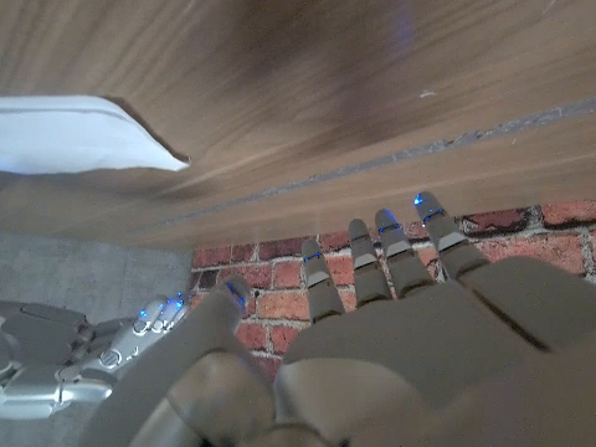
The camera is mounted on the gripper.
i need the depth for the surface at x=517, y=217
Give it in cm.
39.7
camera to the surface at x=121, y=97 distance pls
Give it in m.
0.194
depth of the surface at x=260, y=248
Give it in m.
0.726
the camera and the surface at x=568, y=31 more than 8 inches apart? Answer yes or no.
No.
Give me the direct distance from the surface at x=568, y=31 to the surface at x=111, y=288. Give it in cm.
95.3
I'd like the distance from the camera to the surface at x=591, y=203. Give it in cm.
34.3
